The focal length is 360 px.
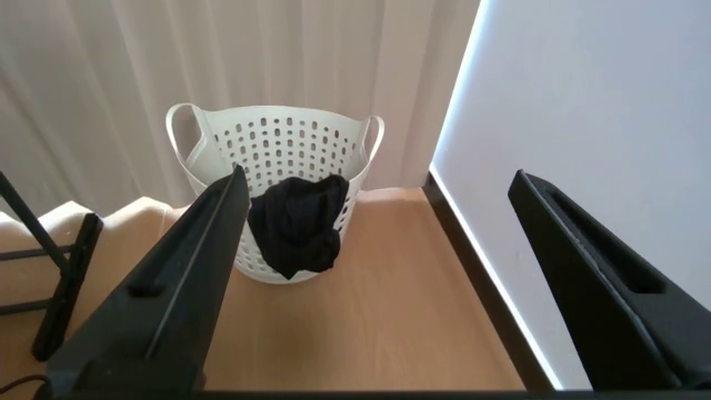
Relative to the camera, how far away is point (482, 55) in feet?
2.796

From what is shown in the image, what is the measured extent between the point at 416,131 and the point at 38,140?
37.40 inches

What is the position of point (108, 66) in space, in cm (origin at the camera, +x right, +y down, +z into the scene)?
(-53.0, -29.1, 77.4)

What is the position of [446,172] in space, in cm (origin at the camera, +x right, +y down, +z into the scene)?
(27.4, -8.3, 106.7)

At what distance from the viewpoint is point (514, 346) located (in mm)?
806

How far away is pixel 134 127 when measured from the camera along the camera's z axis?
2.855 ft

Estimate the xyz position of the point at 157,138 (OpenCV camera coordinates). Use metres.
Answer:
(-0.477, -0.152, 0.875)

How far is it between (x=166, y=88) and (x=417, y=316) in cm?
79.3

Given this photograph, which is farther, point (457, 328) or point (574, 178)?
point (457, 328)

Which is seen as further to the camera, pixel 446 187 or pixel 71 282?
pixel 446 187

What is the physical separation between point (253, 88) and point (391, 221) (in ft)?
1.781

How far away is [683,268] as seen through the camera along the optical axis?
1.533 feet

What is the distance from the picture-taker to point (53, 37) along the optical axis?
2.356 ft

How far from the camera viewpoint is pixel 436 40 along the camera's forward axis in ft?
2.826

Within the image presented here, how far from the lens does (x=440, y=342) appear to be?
83.5 cm

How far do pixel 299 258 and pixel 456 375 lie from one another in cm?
43.6

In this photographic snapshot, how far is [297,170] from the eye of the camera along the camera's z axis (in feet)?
3.426

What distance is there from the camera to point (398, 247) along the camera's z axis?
3.399 feet

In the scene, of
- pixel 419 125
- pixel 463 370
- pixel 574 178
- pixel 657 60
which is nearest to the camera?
pixel 657 60

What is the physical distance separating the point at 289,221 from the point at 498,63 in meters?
0.572

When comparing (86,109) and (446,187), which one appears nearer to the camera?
(86,109)

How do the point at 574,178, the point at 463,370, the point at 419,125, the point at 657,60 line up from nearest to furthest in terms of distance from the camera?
the point at 657,60
the point at 574,178
the point at 463,370
the point at 419,125

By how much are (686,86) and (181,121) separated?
847 millimetres
